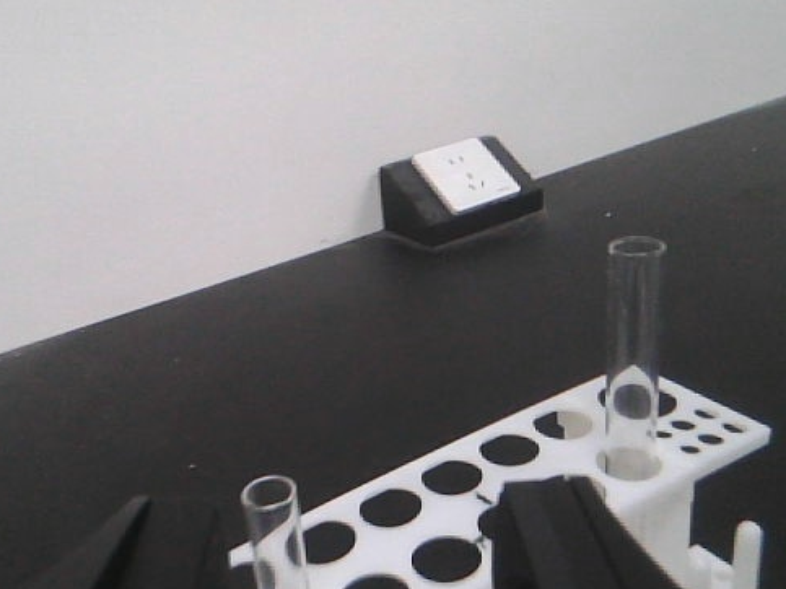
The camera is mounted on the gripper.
the test tube at pixel (635, 256) longest dimension	8.9 centimetres
distance camera to the test tube at pixel (635, 256)	26.5 centimetres
